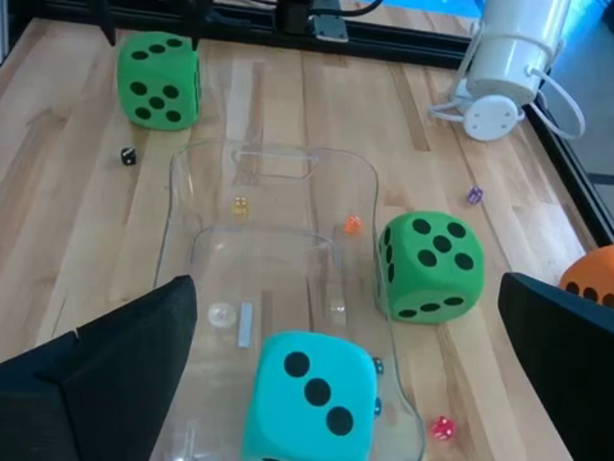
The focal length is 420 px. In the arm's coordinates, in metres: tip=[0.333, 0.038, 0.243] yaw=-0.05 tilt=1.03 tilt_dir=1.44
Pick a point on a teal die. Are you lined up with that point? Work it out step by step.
Teal die: at (311, 397)
Going straight down, the gripper lands at: (301, 442)
Error right in the image ~ 0.006 m
Error up in the image ~ 0.025 m
Image right, in the arm's axes = (cos(yaw), sin(yaw)) = (cos(-0.05), sin(-0.05)) = (0.999, -0.050)
Image up, in the arm's axes = (-sin(yaw), cos(yaw)) = (0.050, 0.999)
Move = error right * image right + error up * image up = 0.006 * (0.999, -0.050) + 0.025 * (0.050, 0.999) = (0.007, 0.025) m
New position = tip + move = (0.333, 0.038) + (0.007, 0.025) = (0.340, 0.063) m
Length of the move = sqrt(0.007**2 + 0.025**2) = 0.026 m
Lined up (within 0.02 m)? 0.026 >= 0.02, so no
